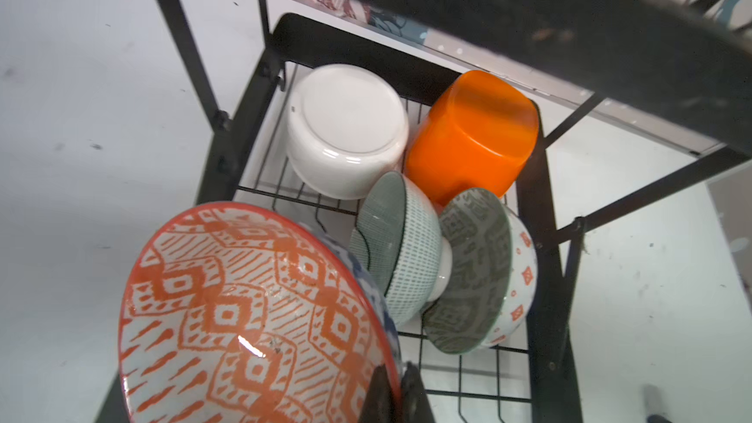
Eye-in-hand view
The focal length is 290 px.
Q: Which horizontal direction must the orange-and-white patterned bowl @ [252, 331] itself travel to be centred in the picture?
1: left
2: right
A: 2
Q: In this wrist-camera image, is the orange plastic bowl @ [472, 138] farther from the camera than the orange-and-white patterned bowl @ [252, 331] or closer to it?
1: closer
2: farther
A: 2
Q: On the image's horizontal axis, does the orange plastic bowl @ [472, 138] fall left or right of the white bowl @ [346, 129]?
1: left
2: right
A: 2
